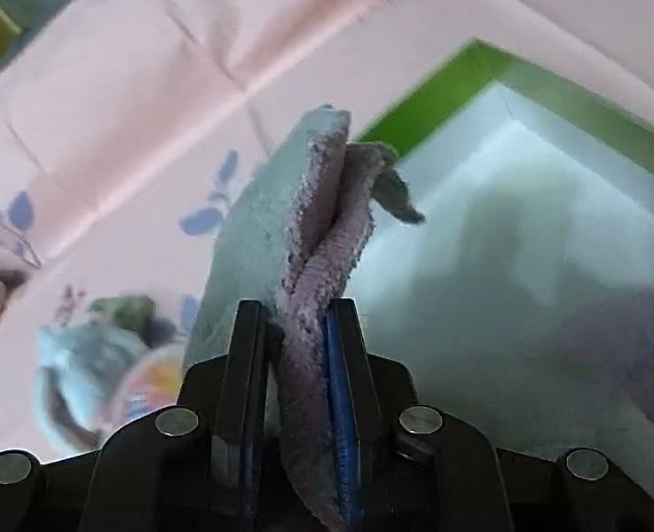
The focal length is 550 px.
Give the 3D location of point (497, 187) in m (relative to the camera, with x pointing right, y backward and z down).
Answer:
(0.104, -0.319, -0.045)

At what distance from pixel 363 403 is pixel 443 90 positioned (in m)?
0.26

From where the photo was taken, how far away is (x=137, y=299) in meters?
0.45

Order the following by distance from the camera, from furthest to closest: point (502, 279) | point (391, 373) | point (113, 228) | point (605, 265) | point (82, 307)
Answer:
point (113, 228) → point (82, 307) → point (502, 279) → point (605, 265) → point (391, 373)

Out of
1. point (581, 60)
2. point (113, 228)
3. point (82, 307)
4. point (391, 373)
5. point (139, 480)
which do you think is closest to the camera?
point (139, 480)

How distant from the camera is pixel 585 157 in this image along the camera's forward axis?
0.921 feet

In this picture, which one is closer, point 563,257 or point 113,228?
point 563,257

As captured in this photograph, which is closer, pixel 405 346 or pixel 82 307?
pixel 405 346

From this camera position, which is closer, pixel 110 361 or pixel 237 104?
pixel 110 361

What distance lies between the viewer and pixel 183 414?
8.4 centimetres

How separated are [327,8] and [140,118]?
9.70 inches

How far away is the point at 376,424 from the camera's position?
82 millimetres

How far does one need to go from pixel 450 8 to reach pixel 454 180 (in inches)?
8.05

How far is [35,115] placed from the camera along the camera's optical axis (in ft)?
1.89

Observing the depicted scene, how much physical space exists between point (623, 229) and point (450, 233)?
0.342 ft

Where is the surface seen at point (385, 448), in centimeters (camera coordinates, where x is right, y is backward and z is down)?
(0.9, -8.1, 2.8)

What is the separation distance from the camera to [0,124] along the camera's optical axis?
58.2cm

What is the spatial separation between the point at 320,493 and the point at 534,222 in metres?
0.24

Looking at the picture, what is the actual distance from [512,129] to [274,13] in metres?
0.32

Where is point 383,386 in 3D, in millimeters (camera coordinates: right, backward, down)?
(10, -95, 21)

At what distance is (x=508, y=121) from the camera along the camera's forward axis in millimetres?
333

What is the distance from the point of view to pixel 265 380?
0.334 ft

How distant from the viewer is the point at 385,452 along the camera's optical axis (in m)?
0.08
